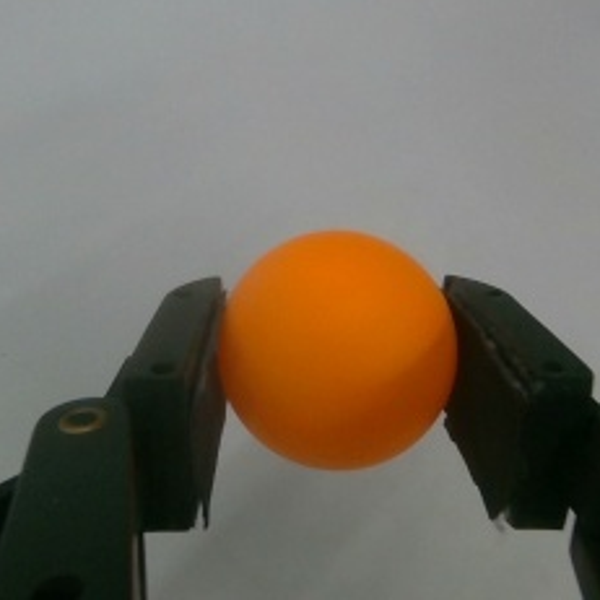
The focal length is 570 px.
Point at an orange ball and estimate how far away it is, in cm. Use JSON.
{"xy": [336, 349], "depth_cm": 7.6}
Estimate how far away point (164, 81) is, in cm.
22.6
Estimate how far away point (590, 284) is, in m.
0.229
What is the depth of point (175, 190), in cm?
20.4
